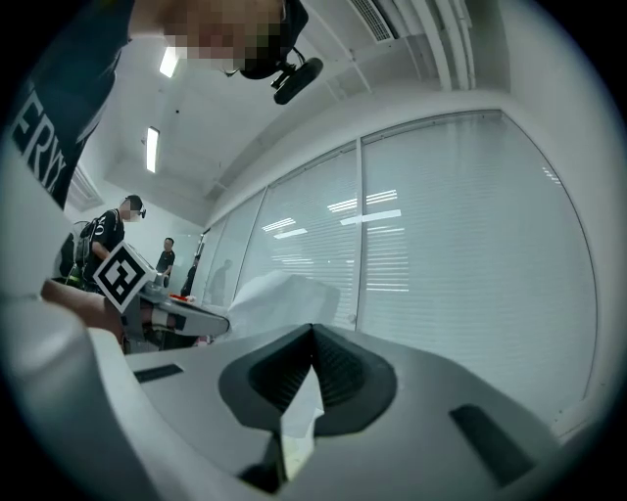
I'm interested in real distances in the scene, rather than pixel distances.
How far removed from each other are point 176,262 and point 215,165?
2.389 metres

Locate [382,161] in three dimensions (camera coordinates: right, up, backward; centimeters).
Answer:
(41.5, 53.3, -78.0)

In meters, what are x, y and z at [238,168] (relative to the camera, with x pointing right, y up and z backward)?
(-1.538, 1.636, -2.597)

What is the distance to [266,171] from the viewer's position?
5.691 ft

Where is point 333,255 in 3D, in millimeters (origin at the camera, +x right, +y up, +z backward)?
(100, -35, -767)

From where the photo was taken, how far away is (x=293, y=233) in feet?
3.323

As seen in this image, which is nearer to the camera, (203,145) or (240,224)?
(240,224)

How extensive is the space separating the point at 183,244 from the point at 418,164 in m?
4.411

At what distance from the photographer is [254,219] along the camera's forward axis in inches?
57.01

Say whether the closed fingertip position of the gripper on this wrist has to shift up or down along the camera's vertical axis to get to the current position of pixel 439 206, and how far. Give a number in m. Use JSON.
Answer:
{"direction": "up", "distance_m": 0.240}

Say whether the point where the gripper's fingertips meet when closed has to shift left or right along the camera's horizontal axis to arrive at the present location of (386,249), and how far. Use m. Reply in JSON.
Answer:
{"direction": "right", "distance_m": 0.329}

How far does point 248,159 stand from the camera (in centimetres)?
235.7

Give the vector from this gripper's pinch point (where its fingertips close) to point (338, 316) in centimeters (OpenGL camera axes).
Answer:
(11.7, -25.6, -53.2)

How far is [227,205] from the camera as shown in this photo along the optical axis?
93.54 inches

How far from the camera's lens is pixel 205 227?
10.486 ft

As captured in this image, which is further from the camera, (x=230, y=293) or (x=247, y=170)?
(x=247, y=170)

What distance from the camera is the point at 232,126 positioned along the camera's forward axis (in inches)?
65.81

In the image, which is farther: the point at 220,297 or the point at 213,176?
the point at 213,176

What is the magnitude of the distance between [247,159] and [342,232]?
2.647m

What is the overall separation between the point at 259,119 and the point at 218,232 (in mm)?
1826

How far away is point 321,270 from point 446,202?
0.687 m

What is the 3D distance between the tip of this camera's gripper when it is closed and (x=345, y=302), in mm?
589

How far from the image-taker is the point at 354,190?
83.2 cm

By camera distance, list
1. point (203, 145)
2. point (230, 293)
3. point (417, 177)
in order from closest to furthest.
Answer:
point (417, 177)
point (230, 293)
point (203, 145)

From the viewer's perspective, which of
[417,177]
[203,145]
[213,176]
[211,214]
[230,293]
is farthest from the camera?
[211,214]

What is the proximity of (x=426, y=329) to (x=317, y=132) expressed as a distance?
1829 millimetres

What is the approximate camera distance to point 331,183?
96.6 centimetres
